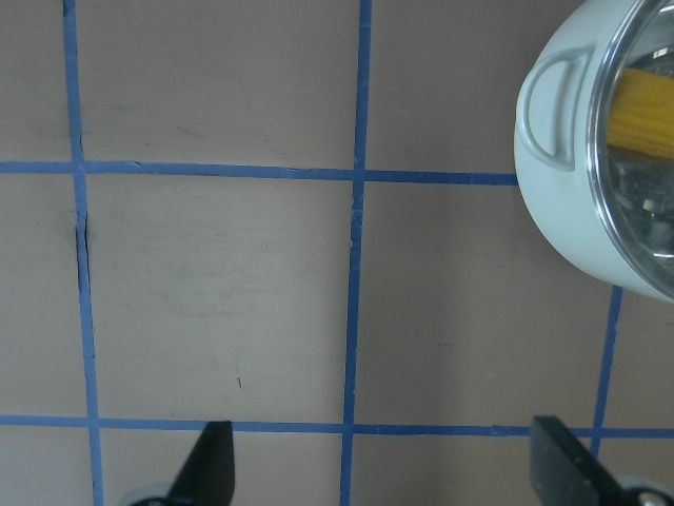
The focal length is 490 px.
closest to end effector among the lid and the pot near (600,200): the pot
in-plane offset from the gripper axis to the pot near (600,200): right: 5.7 inches, up: 3.0 inches
